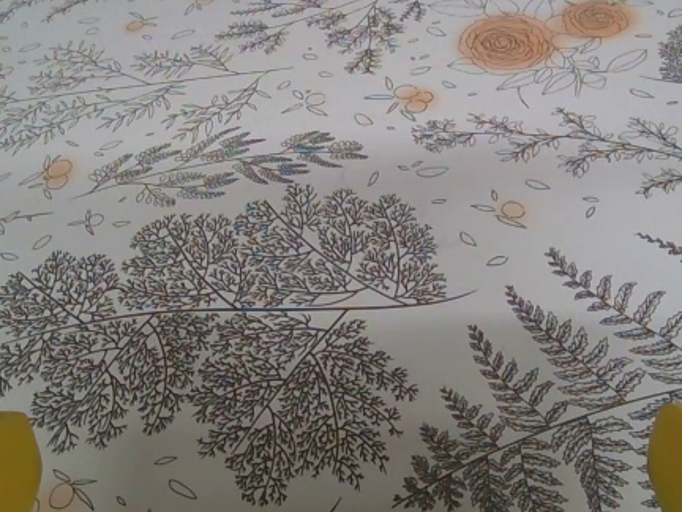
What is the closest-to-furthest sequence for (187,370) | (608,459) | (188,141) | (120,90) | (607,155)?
(608,459), (187,370), (607,155), (188,141), (120,90)

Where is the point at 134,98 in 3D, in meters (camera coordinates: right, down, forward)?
(-0.091, -0.069, 0.265)

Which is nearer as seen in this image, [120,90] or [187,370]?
[187,370]

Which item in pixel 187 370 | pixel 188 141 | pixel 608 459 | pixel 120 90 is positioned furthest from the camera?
pixel 120 90

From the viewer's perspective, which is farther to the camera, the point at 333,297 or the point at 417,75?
the point at 417,75

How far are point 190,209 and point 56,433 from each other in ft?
0.281

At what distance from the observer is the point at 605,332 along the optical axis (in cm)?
17.7

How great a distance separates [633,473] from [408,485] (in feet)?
0.182

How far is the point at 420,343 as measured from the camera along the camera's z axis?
0.182m

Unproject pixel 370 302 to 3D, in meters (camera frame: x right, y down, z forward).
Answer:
(0.009, 0.014, 0.192)

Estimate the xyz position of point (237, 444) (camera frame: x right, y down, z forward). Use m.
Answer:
(-0.028, 0.051, 0.170)

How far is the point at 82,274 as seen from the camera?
0.691 feet

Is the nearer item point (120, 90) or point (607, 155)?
point (607, 155)

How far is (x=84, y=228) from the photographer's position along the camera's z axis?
0.223 metres

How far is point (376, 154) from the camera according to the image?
22.8 cm

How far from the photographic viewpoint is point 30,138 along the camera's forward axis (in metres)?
0.257

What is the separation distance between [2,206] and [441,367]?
17.8 centimetres

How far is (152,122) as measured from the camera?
0.254 meters

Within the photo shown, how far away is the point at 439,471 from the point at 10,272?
6.29 inches

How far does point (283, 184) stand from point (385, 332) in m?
0.072

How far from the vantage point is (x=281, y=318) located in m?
0.192

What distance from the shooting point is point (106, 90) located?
27.1 cm

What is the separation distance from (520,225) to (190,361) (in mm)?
113
